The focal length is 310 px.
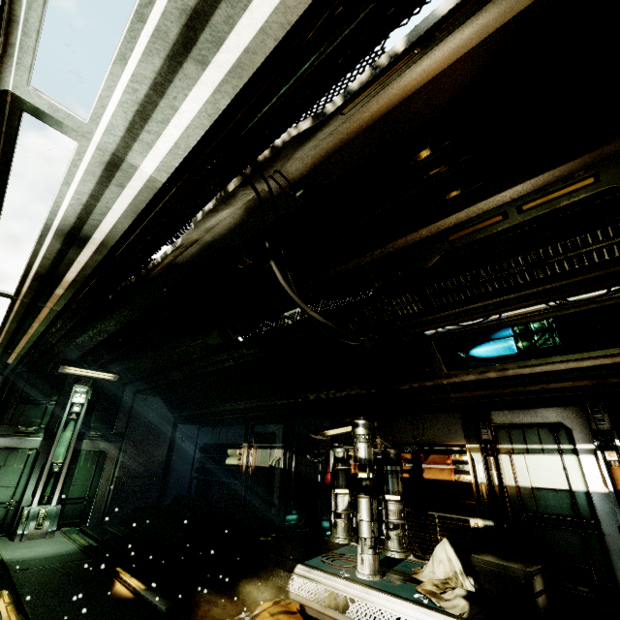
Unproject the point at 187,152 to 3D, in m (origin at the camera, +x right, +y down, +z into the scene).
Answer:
(-0.84, -1.07, 2.12)

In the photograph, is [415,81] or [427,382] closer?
[415,81]

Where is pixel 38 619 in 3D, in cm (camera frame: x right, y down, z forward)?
(-382, 436, 436)

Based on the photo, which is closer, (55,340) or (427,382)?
(427,382)

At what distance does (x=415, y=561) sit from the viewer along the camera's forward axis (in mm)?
5891

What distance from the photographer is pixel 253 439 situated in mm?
10227

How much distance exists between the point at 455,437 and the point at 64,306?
23.3ft

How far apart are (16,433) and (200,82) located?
11.7 meters

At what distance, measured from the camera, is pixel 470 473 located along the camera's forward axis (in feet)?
18.9

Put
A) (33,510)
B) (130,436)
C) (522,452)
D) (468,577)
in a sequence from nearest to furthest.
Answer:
(468,577), (522,452), (33,510), (130,436)

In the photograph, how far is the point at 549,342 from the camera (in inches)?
190

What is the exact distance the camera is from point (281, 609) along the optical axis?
14.9 ft

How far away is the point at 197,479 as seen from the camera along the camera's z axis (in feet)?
38.2

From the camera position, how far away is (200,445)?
1252cm

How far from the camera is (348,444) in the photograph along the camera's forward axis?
25.6 feet

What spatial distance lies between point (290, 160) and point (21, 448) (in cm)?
1149

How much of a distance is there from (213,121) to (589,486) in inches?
264

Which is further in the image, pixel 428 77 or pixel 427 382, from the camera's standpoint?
pixel 427 382

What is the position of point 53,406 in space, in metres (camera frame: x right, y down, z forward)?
(-8.02, 3.02, 9.70)

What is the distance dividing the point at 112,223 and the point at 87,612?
5.76 meters

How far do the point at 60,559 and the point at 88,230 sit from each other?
26.2 feet

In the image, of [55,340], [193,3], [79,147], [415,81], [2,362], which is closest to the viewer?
[193,3]

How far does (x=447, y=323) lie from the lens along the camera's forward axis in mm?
4613
